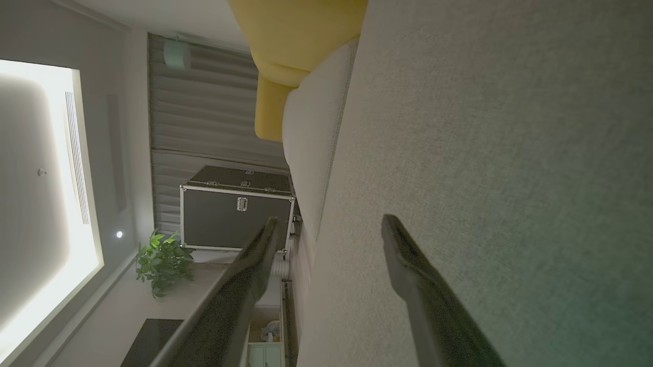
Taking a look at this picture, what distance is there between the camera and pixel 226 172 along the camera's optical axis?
129.99 inches

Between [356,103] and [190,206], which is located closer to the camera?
[356,103]

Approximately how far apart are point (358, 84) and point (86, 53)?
3474mm

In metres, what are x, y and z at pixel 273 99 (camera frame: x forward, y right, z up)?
(2.652, -0.562, 1.107)

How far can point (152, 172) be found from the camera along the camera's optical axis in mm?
3519

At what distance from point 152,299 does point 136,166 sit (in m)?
1.788

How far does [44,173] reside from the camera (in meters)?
2.028

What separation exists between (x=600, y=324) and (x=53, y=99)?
10.729 ft

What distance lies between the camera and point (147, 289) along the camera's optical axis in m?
3.135

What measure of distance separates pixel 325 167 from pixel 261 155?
3.272 meters

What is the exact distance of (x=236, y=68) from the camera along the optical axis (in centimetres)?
326.3

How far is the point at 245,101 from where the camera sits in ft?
11.188

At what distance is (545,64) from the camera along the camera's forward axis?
0.102 meters

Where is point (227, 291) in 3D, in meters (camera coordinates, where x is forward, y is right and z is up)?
(0.070, -0.028, -0.024)

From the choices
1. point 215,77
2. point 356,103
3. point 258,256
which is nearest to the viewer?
point 258,256

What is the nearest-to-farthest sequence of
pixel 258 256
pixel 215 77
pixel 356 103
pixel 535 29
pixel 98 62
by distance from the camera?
1. pixel 258 256
2. pixel 535 29
3. pixel 356 103
4. pixel 98 62
5. pixel 215 77

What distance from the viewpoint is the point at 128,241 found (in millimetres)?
3569

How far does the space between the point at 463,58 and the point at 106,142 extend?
12.794ft

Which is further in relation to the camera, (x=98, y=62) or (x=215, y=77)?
(x=215, y=77)

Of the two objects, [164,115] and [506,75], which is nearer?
[506,75]

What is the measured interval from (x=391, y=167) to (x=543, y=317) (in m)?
0.139

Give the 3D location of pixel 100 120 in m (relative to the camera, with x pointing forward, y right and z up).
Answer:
(2.741, -2.545, 0.950)

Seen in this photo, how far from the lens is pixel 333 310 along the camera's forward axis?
0.298m
